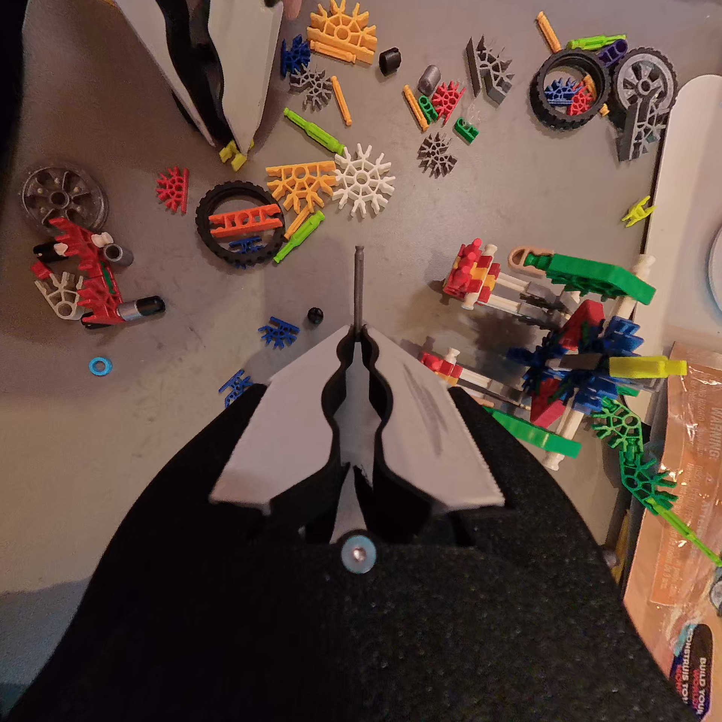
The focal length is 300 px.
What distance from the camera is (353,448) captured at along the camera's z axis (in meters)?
0.18

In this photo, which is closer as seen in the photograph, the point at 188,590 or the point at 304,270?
the point at 188,590

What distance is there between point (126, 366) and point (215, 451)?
0.429ft

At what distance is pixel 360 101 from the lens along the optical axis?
0.17 m

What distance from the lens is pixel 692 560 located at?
184mm

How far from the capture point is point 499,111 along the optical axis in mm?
183

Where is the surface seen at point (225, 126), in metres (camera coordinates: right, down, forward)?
(-0.071, -0.122, 0.158)

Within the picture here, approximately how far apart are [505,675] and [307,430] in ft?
0.19

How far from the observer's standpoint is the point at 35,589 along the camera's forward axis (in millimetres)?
162

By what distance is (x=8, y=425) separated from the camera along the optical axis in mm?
159

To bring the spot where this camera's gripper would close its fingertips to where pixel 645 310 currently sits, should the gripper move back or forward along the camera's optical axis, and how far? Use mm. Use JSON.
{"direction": "forward", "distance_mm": 42}

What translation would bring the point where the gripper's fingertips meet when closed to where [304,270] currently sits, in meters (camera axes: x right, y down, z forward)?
(-0.033, -0.037, 0.021)

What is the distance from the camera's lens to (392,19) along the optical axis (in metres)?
0.17

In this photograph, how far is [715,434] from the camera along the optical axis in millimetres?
188

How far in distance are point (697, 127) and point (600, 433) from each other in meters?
0.20

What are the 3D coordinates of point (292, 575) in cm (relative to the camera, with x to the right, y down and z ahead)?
(-1.1, 3.4, 4.9)

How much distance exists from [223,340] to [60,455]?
0.10m

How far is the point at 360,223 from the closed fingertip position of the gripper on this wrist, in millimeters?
69

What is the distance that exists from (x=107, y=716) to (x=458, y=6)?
0.983ft

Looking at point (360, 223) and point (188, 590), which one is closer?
point (188, 590)

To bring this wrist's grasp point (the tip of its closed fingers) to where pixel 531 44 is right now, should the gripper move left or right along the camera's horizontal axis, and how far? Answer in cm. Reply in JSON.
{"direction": "right", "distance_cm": 10.2}

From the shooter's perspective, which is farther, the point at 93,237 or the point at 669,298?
the point at 669,298

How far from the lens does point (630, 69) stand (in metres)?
0.18

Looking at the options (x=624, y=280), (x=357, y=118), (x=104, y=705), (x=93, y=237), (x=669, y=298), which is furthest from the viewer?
(x=669, y=298)

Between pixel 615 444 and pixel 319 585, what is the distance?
0.690 ft

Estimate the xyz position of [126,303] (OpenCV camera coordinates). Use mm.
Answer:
(-121, -30, 156)

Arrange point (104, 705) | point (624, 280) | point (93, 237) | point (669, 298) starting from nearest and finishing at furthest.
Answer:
point (104, 705) → point (624, 280) → point (93, 237) → point (669, 298)
